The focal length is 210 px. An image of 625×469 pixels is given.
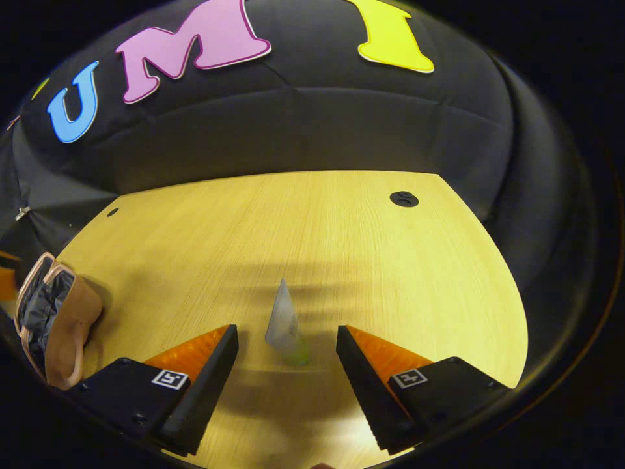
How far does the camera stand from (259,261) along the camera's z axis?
266 mm

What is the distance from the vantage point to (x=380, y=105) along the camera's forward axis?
0.313 meters

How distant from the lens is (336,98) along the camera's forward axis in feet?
1.013

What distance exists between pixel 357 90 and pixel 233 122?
0.257 m

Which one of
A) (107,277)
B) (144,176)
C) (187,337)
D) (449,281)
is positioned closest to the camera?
(187,337)

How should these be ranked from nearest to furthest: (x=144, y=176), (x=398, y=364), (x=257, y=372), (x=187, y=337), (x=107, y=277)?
(x=398, y=364)
(x=257, y=372)
(x=187, y=337)
(x=107, y=277)
(x=144, y=176)

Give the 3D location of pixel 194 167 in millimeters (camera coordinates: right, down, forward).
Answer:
(-294, -202, 447)

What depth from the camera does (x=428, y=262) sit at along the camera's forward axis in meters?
0.241

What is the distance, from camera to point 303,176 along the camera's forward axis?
44.5 centimetres

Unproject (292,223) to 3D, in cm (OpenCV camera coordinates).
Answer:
(-3.1, -2.0, 32.3)

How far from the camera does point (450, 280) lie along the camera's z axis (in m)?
0.215

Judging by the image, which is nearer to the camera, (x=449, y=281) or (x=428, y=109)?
(x=449, y=281)

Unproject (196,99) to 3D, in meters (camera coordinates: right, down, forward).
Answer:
(-0.217, -0.316, 0.287)

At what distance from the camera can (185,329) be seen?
0.608 feet

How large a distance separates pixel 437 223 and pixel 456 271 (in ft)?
0.348

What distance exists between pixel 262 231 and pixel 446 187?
404mm

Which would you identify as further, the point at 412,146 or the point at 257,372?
the point at 412,146

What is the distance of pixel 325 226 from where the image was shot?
1.018 ft

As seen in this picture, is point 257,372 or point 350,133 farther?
point 350,133

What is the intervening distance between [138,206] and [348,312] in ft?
2.105

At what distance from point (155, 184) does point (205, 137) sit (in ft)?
0.918

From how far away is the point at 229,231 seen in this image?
320 mm

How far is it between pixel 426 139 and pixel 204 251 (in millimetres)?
499
